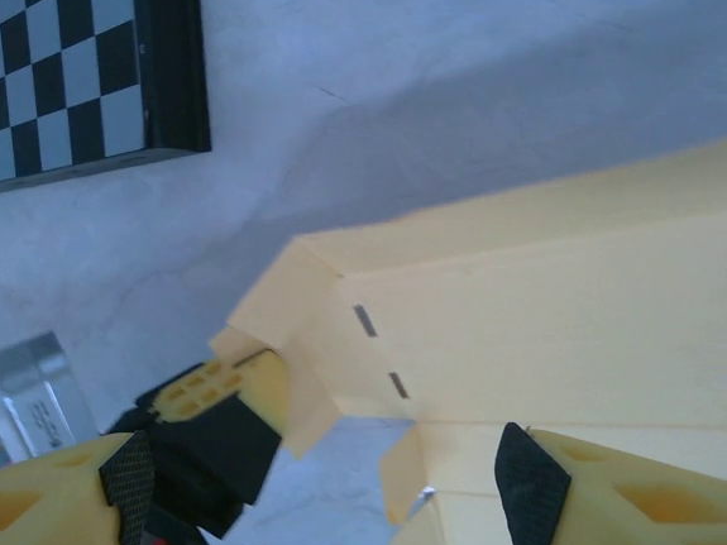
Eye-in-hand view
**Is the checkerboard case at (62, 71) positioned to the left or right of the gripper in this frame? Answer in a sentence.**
To reach the checkerboard case at (62, 71), the hand has to go left.

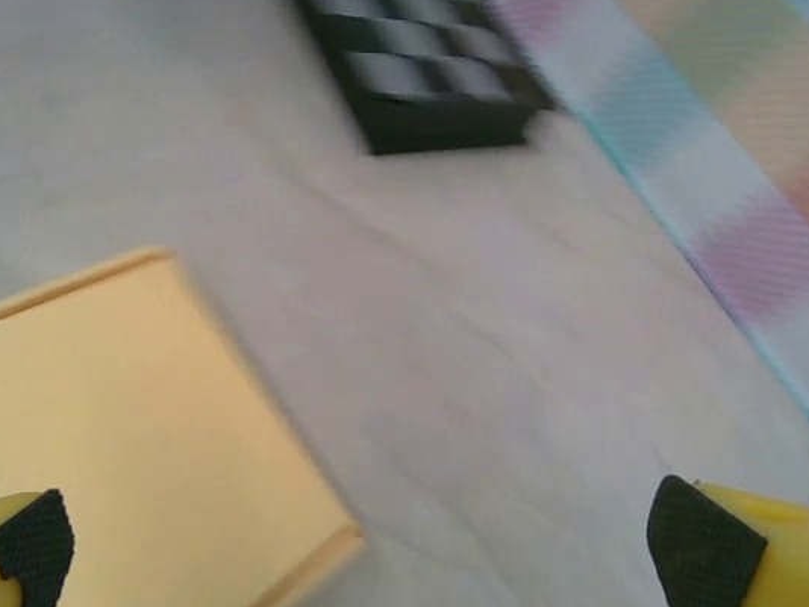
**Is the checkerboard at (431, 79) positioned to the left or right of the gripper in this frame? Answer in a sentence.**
To reach the checkerboard at (431, 79), the hand has to go right.

